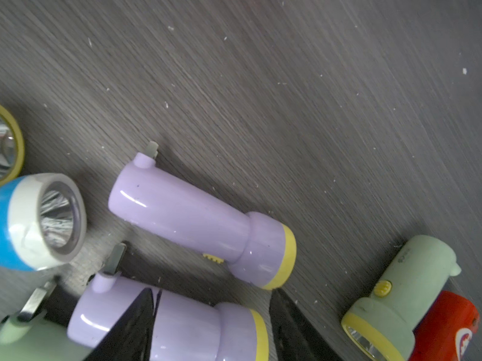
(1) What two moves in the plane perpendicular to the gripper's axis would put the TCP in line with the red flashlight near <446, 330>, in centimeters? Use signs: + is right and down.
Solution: (+22.1, +11.9)
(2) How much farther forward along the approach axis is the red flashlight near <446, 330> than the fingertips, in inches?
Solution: 2.2
